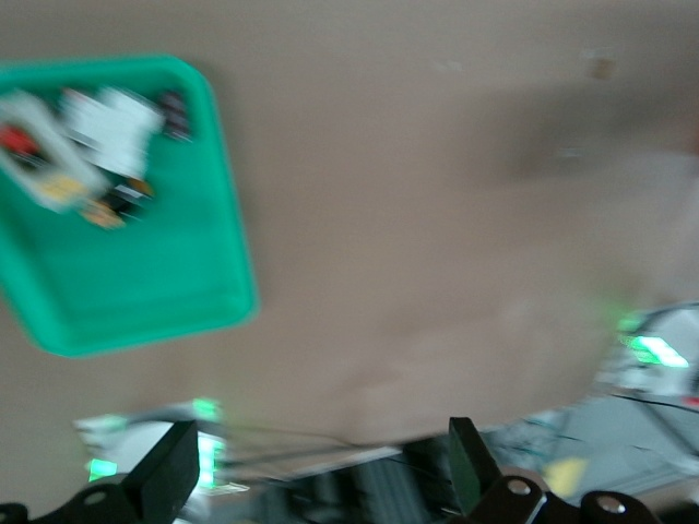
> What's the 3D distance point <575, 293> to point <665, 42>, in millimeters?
Looks like 413 millimeters.
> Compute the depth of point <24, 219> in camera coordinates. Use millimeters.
Depth: 464 millimeters.
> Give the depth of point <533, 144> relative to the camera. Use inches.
23 inches.
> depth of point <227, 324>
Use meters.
0.58 meters.
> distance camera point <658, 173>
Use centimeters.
Approximately 68 centimeters.
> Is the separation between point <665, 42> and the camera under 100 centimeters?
yes
